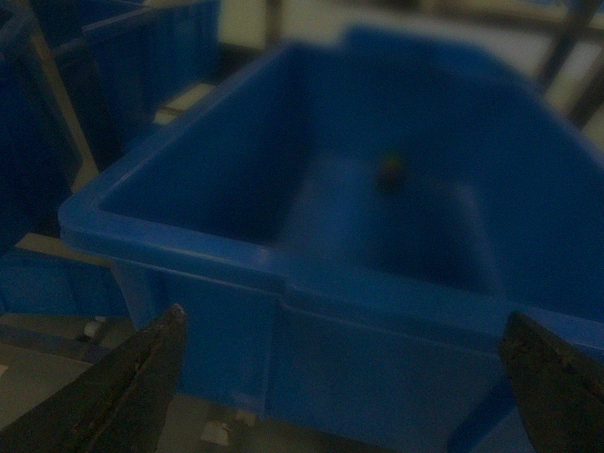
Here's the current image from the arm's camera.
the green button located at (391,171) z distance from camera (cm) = 56
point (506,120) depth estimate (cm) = 55
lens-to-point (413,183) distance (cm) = 61
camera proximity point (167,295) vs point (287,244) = point (167,295)
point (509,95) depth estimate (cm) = 54
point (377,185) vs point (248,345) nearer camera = point (248,345)
